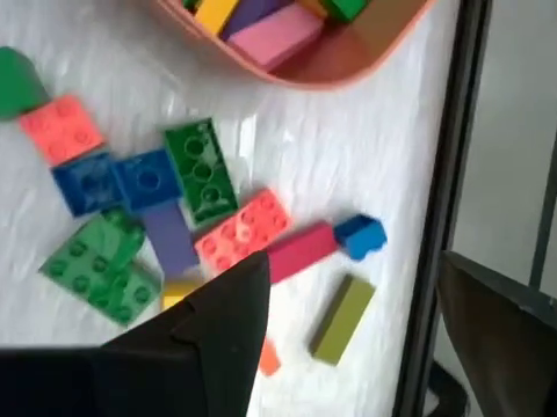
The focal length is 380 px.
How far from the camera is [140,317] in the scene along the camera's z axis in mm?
269

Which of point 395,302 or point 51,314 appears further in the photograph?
point 395,302

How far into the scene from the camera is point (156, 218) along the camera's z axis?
0.823 feet

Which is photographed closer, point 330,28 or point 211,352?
point 211,352

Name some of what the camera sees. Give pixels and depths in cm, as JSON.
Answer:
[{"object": "dark frame rail", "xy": [447, 174], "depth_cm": 30.8}]

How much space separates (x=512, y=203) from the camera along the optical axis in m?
1.388

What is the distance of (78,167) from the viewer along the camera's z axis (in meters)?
0.232

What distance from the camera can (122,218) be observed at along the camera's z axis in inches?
9.30

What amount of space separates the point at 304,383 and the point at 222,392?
0.273 meters

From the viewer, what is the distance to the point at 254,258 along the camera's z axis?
0.102 m

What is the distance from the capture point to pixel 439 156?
0.316 meters

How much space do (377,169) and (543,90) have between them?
1.470 metres

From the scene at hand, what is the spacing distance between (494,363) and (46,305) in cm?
26.8

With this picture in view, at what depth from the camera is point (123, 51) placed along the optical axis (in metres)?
0.245

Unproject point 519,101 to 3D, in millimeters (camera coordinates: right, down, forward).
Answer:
(902, -403, 1332)

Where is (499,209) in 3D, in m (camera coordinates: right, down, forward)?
(0.848, 0.002, 1.376)

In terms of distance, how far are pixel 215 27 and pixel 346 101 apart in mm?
113

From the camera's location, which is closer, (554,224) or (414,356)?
(414,356)
